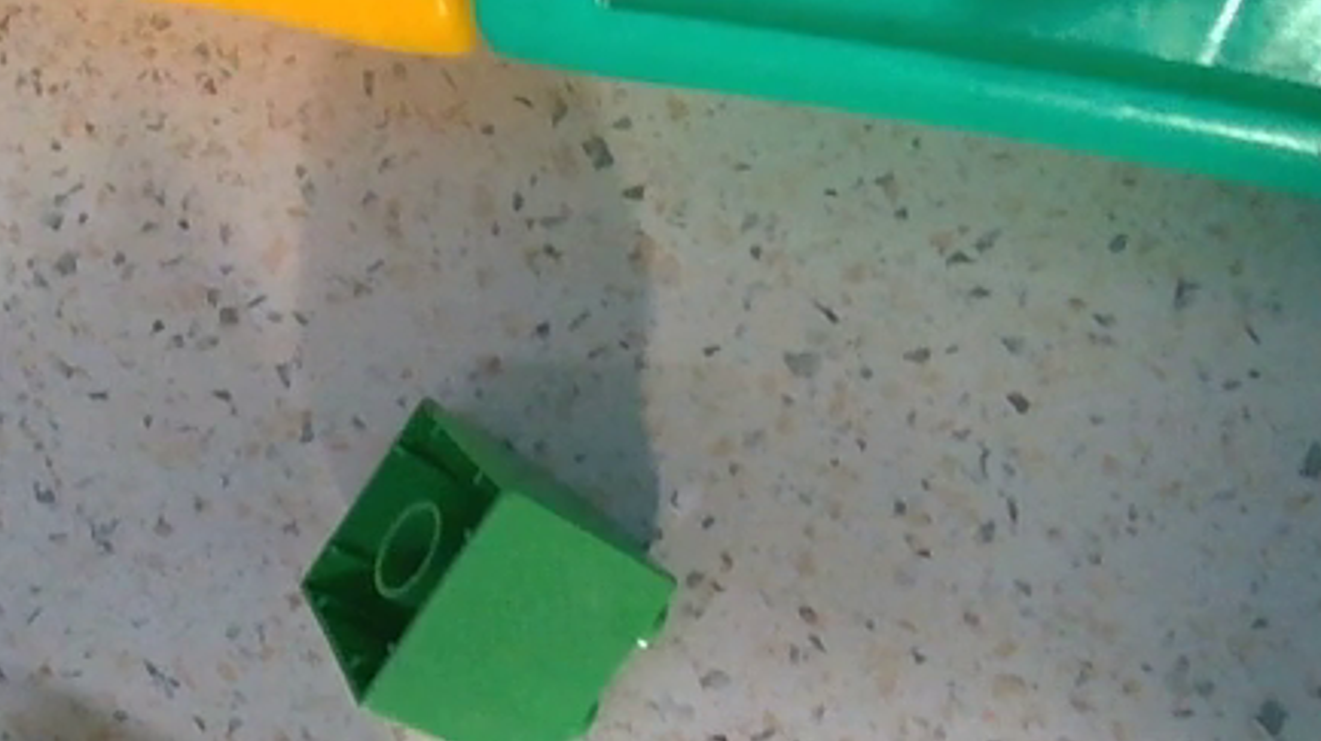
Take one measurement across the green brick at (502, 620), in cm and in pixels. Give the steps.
Actual size ≈ 4.2 cm
Edges: (344, 515), (606, 690)
Size in pixels = √((606 − 344)² + (690 − 515)²) = 315 px
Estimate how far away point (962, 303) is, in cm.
15.2
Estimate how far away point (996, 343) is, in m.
0.151
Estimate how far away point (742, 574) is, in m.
0.159
